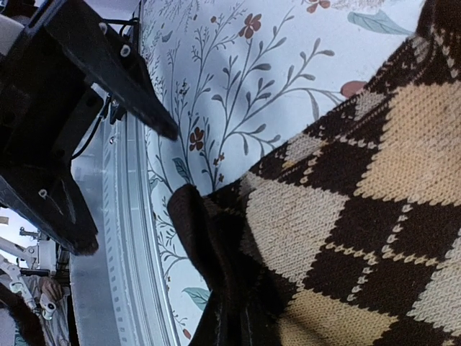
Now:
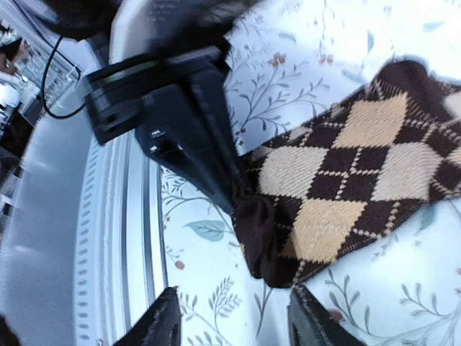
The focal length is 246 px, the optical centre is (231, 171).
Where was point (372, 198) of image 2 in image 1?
[409, 313]
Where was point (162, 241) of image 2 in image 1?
[169, 304]
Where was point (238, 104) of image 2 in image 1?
[213, 113]
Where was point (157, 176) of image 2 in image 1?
[152, 223]
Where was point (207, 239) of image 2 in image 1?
hidden
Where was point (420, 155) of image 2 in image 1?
out of view
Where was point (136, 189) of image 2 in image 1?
[139, 237]
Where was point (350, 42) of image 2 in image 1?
out of view
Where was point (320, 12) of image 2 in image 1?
out of view
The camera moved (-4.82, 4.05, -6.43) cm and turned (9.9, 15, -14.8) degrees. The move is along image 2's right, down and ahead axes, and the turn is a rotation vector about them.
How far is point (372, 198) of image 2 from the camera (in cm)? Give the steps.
Match in image 1: (409, 313)
Lens distortion: too large to triangulate
Depth by eye ≈ 11.0 cm
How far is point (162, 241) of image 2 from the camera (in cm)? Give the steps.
Match in image 1: (169, 304)
Lens distortion: too large to triangulate
Depth by eye ≈ 17.6 cm
